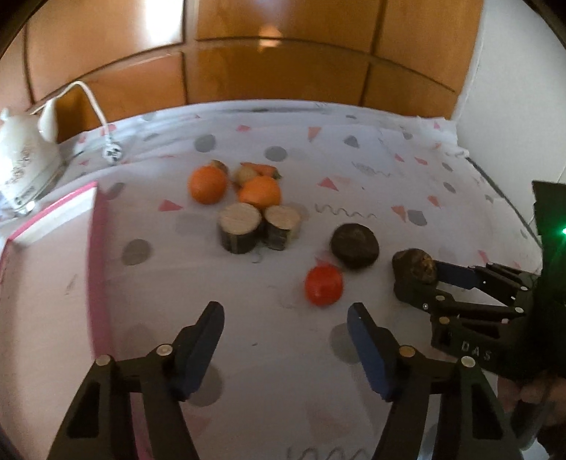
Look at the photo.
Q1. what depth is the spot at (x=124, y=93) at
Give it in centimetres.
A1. about 29.7 centimetres

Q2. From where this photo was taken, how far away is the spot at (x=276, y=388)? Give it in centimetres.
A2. about 11.4 centimetres

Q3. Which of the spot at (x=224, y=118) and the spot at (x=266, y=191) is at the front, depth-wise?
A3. the spot at (x=266, y=191)

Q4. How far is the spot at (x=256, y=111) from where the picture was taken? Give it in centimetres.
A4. about 40.6 centimetres

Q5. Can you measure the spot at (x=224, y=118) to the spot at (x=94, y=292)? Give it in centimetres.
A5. about 34.6 centimetres

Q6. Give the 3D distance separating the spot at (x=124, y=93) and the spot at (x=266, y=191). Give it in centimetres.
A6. about 38.8 centimetres

